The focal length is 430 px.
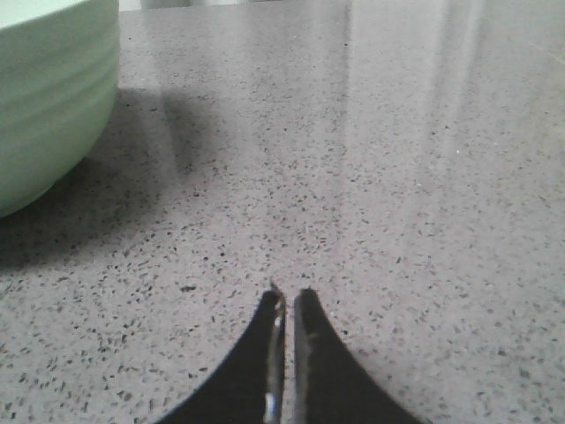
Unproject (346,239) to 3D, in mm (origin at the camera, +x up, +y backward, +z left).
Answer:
(-17, -196, -27)

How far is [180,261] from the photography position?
18.9cm

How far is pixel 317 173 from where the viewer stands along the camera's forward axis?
241 mm

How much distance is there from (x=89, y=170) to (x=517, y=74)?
319 mm

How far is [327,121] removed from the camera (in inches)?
11.47

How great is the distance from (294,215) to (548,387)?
4.71 inches

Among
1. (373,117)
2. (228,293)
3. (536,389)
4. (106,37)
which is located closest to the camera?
(536,389)

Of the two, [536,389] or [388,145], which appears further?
[388,145]

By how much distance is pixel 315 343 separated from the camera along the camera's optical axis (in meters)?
0.086

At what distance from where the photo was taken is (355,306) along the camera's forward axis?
166 millimetres

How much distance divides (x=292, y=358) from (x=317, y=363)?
0.085ft

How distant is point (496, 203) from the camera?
0.213m

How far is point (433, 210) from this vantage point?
211 millimetres

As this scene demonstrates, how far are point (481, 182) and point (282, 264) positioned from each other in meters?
0.119

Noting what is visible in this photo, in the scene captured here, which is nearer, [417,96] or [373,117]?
[373,117]

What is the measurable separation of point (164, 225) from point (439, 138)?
171mm

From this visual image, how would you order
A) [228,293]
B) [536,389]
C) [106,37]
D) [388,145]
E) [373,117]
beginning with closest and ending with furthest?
[536,389] < [228,293] < [106,37] < [388,145] < [373,117]

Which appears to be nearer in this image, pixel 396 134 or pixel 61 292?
pixel 61 292

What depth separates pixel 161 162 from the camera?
0.256 meters

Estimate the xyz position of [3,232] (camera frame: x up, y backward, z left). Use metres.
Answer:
(-0.014, -0.209, 0.136)

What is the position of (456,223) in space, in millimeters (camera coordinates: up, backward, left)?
(-10, -202, -80)

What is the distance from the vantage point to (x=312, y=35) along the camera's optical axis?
44.7 cm

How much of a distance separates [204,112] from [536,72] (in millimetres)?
261
